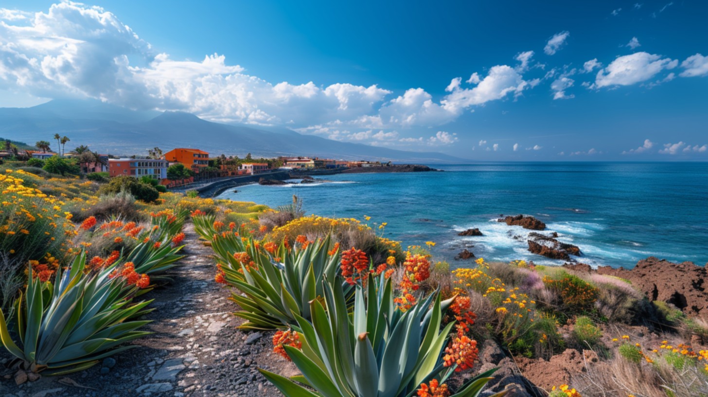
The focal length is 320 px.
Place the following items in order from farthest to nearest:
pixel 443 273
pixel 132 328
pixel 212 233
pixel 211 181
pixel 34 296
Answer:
pixel 211 181, pixel 212 233, pixel 443 273, pixel 132 328, pixel 34 296

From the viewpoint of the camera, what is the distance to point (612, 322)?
697cm

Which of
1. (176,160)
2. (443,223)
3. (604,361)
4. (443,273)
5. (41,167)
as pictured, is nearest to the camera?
(604,361)

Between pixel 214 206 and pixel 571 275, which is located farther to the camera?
pixel 214 206

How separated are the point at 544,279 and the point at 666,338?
7.84 ft

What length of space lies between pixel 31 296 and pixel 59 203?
6507 mm

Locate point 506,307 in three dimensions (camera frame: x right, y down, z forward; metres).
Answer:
(2.21, 1.58, 4.61)

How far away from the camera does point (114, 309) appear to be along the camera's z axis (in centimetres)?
293

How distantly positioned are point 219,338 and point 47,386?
1282 mm

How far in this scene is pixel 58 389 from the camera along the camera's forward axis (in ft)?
7.77

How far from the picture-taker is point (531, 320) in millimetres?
4496

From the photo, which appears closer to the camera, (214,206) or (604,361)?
(604,361)

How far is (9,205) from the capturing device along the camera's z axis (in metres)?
3.90

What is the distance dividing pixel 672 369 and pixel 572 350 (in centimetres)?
88

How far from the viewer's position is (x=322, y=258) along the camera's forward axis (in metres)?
3.78

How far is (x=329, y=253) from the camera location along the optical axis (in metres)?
4.32

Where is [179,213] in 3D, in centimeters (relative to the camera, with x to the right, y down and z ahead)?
(-588, 52, 1067)

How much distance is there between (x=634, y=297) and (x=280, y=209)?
10.6 meters

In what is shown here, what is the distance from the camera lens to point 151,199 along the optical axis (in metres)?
16.3

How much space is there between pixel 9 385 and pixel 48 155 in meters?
88.6

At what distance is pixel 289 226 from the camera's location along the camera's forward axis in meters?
7.38

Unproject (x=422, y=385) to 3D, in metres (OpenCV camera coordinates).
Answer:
(0.35, 0.96, 1.63)

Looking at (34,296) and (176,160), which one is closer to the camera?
(34,296)
